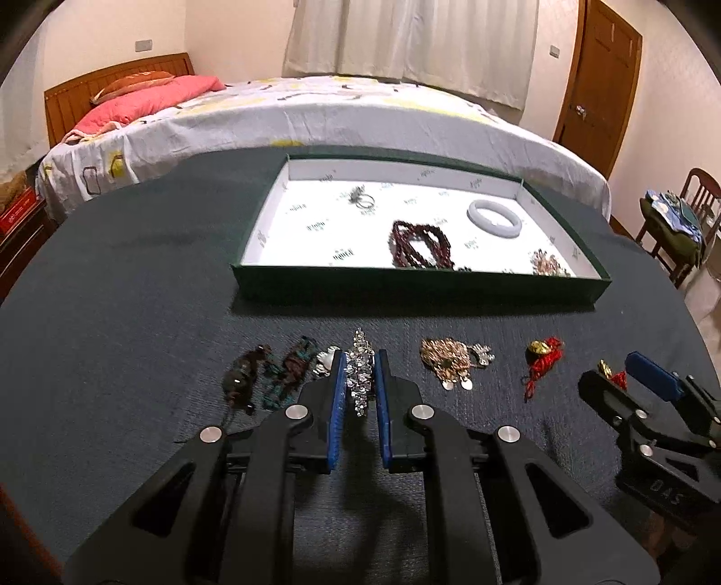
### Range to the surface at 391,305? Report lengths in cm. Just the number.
18.9

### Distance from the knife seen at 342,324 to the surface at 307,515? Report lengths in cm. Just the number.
not in this picture

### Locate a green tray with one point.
406,288

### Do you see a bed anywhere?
yes

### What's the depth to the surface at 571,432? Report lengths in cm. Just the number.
12.6

